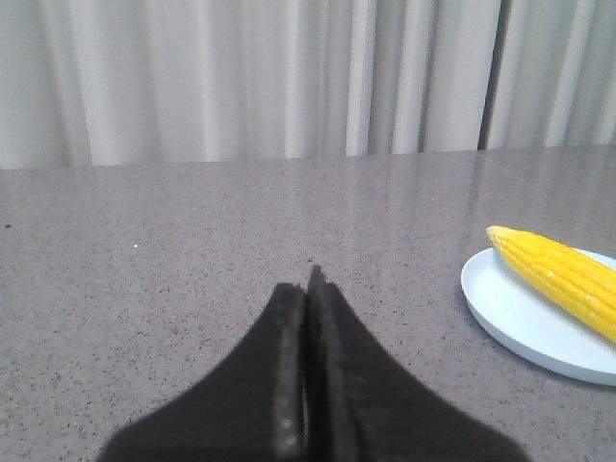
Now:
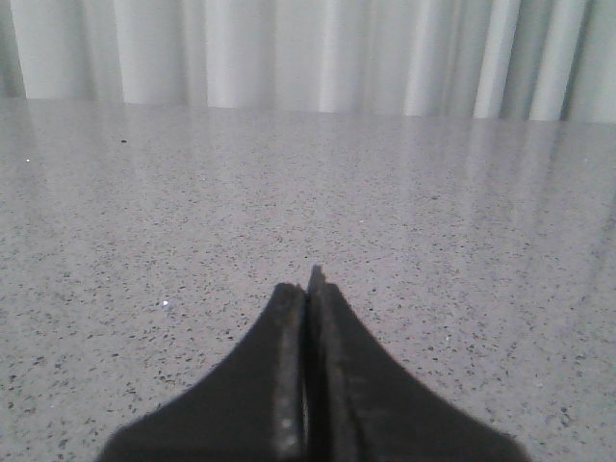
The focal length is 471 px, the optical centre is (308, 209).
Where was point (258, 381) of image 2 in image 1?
on the gripper
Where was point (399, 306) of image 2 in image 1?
hidden
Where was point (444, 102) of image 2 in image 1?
[319, 141]
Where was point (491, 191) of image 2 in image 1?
[354, 245]
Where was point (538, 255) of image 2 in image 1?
[385, 313]
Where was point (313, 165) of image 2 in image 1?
[200, 231]
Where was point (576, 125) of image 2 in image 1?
[429, 157]
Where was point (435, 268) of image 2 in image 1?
hidden
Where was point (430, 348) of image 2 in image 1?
hidden
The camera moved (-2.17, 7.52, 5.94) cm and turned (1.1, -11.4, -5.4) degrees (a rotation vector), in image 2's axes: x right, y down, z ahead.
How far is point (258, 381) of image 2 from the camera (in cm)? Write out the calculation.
In image 1: it moves with the camera, so can't triangulate
Depth by eye ≈ 7.3 cm
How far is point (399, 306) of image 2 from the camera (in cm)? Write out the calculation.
In image 1: hidden, so can't triangulate
Depth by eye ≈ 26.6 cm
